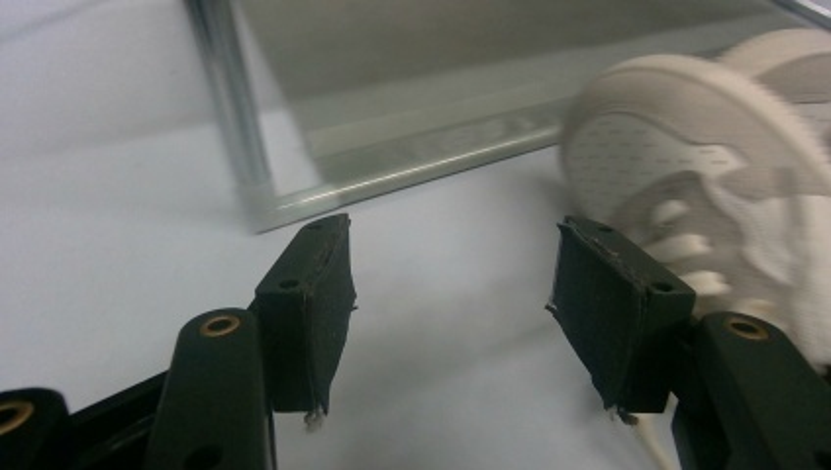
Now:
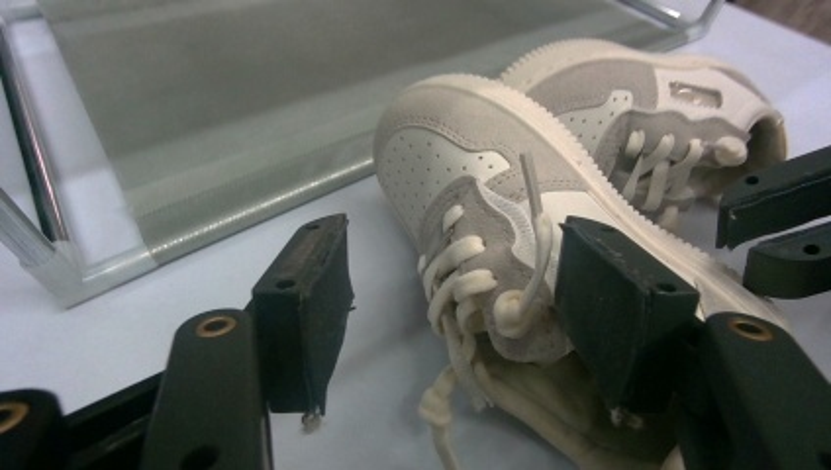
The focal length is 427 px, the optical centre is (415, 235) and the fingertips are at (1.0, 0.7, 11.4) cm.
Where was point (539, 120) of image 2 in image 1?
[776, 114]
